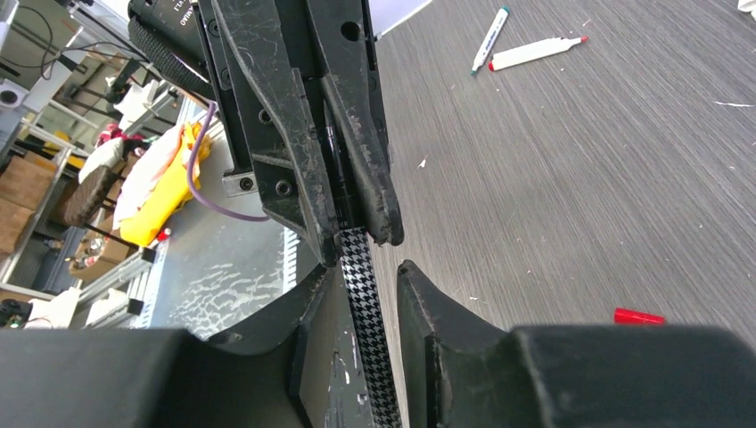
What is the forward (approach-axis) distance from the jaw tips to the red cap located at x=623, y=314?
Options: 4.7 cm | 2.7 cm
Answer: 4.7 cm
Is the target, the red cap located at x=623, y=314, left or right of where the fingers are?
Options: left | right
Answer: right
